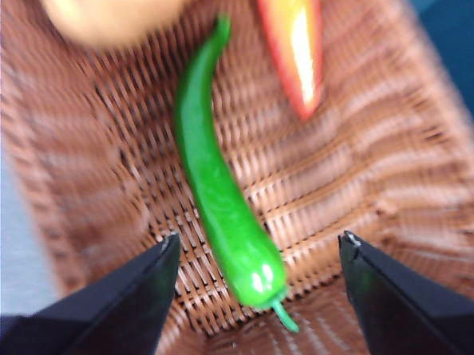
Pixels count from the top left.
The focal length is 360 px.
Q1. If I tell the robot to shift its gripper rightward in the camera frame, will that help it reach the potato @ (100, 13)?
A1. No

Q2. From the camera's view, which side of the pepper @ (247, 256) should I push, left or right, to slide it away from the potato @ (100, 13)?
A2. Left

